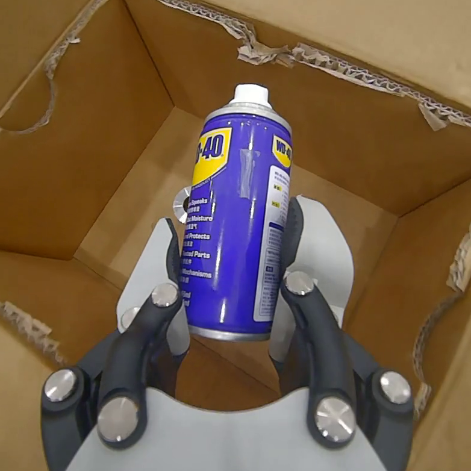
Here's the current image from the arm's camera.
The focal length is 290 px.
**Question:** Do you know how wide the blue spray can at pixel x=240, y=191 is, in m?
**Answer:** roughly 0.039 metres

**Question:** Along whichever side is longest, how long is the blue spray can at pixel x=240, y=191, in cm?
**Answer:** Approximately 10.3 centimetres.

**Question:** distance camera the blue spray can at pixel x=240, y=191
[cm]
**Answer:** Roughly 10.9 centimetres from the viewpoint.

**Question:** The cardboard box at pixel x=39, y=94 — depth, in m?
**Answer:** Roughly 0.200 metres.

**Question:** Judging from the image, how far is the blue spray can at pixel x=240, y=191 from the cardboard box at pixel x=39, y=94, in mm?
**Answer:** Roughly 185 millimetres in a straight line.

